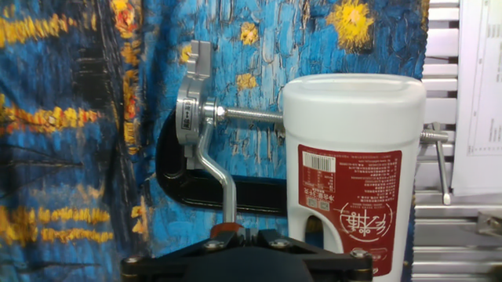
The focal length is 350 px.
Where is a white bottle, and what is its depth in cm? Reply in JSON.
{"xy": [354, 113], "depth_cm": 29.8}
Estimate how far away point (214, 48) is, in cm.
41.6
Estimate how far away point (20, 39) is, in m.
0.418
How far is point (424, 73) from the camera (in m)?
0.415
